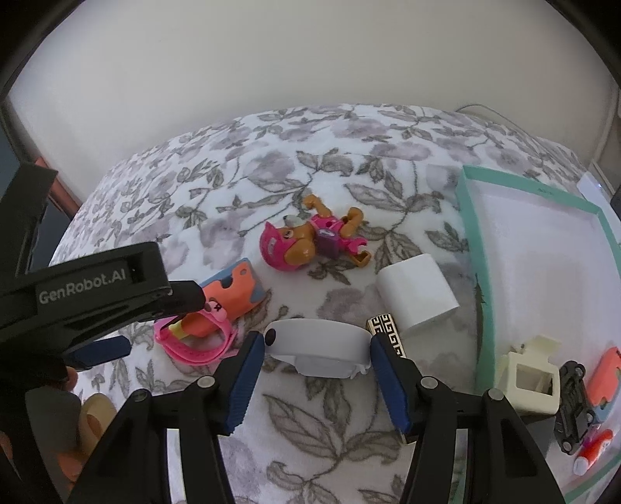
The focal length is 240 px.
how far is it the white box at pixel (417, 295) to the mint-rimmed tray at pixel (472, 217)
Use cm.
Estimated: 8.6 centimetres.
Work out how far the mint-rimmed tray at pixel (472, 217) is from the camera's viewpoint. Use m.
The depth is 0.154 metres.
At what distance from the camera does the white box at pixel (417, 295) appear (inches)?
Estimated at 5.3 inches.
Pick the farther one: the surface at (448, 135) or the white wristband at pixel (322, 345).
The surface at (448, 135), it's more distant.
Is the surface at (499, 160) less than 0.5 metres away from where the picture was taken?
Yes.
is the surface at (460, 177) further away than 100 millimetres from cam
Yes.
